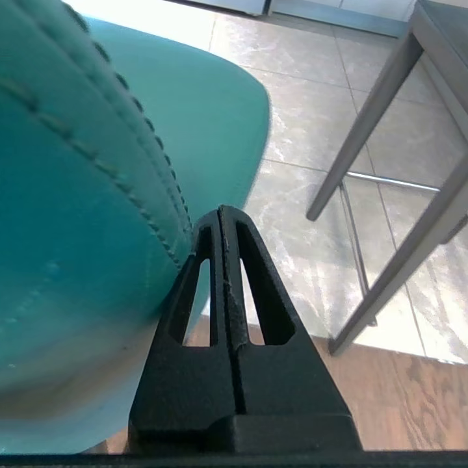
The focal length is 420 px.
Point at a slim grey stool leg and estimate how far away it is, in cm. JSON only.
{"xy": [407, 52], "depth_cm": 86.1}
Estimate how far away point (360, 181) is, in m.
1.38
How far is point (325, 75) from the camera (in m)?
1.83
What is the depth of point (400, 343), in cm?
98.7
